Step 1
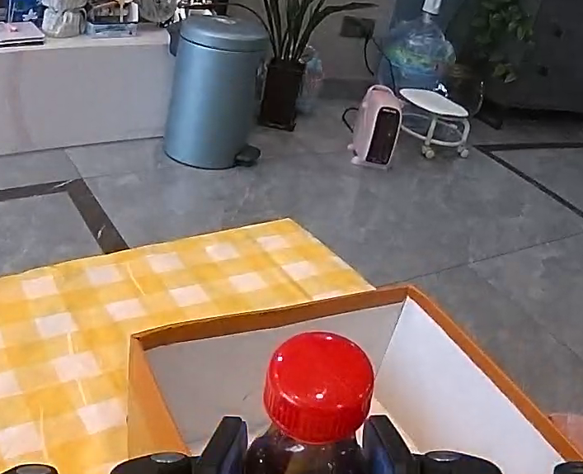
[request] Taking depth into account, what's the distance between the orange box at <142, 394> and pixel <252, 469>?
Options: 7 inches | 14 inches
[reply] 7 inches
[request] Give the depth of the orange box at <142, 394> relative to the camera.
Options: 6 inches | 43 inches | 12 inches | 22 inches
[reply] 12 inches
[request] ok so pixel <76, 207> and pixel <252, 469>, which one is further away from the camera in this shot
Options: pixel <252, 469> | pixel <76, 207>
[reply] pixel <76, 207>
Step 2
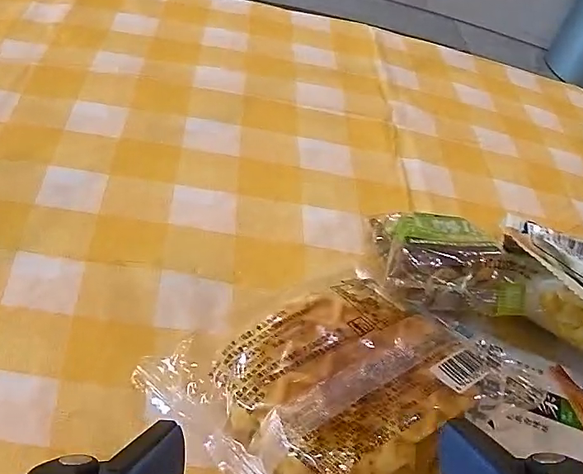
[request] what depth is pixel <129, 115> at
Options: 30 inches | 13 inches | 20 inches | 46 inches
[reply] 13 inches
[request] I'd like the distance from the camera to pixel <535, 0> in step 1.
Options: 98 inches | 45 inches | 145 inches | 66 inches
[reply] 98 inches
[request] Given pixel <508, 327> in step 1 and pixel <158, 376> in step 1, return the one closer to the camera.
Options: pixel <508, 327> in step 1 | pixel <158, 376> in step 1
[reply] pixel <158, 376> in step 1
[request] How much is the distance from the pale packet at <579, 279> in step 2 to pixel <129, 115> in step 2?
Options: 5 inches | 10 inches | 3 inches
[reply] 10 inches
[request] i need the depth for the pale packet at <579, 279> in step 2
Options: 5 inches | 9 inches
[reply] 9 inches
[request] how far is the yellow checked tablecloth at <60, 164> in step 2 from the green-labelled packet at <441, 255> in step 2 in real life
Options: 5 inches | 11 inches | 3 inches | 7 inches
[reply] 7 inches
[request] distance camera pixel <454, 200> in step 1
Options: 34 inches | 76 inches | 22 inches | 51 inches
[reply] 76 inches
